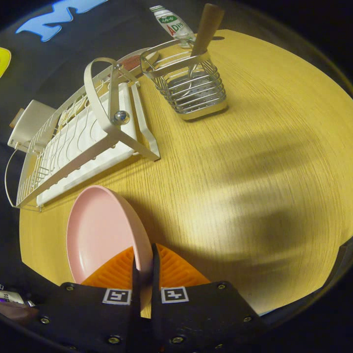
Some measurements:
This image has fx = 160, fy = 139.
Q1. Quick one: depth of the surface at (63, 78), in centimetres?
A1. Roughly 41.7 centimetres from the viewpoint.

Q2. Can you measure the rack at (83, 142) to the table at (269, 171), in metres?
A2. I get 0.340 metres.

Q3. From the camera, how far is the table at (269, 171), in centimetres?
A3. It's about 13.8 centimetres away.

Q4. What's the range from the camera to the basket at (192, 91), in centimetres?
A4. Depth: 16.6 centimetres.

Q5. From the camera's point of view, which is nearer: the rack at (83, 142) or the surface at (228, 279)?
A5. The surface at (228, 279) is closest.

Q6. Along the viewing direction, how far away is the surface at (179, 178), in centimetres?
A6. Looks like 17.6 centimetres.

